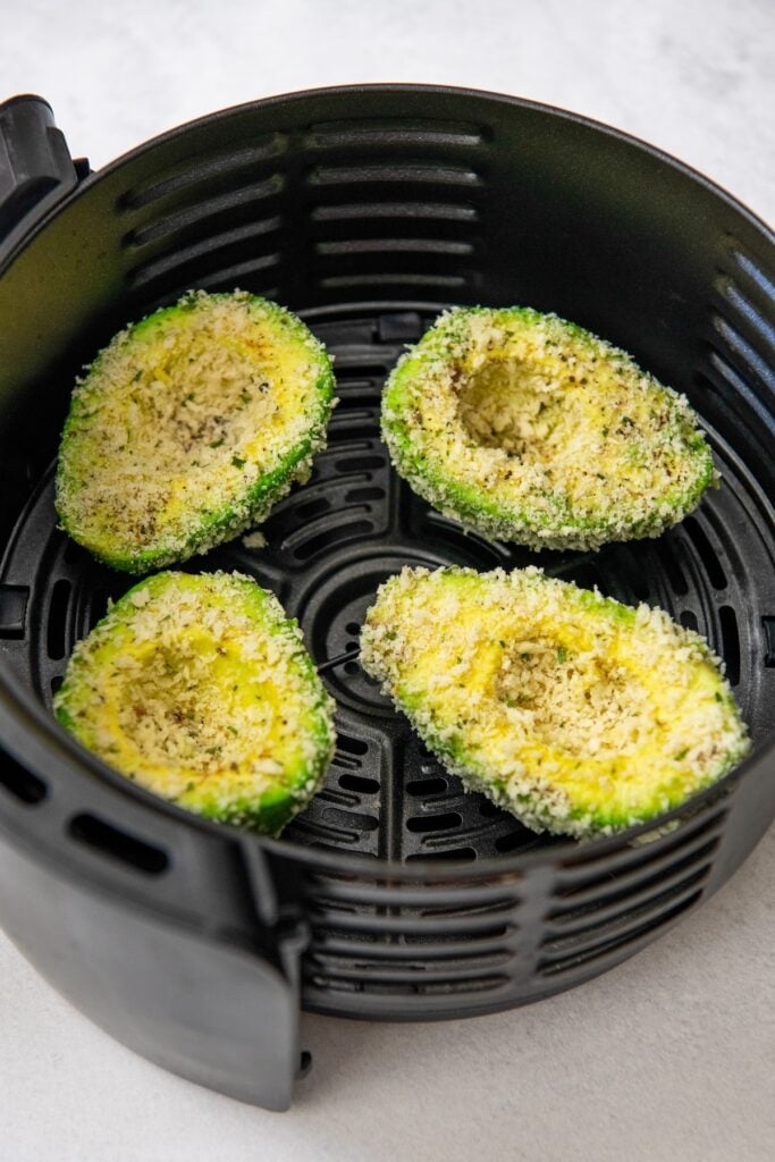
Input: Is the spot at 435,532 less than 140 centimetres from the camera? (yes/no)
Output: yes
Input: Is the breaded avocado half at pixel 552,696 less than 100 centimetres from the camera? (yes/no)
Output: yes
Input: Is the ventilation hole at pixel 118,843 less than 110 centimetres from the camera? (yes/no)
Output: yes
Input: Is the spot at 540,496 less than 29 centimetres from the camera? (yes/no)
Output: no
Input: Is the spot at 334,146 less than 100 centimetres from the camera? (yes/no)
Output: yes
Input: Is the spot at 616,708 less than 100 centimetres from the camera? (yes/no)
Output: yes
